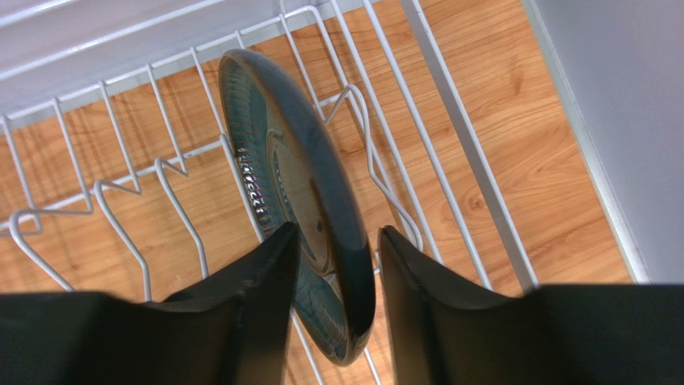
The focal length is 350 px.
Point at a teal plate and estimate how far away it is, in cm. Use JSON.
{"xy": [309, 168], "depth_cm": 9.7}
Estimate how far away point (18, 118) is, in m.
0.213
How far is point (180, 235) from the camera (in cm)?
21.9
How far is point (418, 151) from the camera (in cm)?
23.0
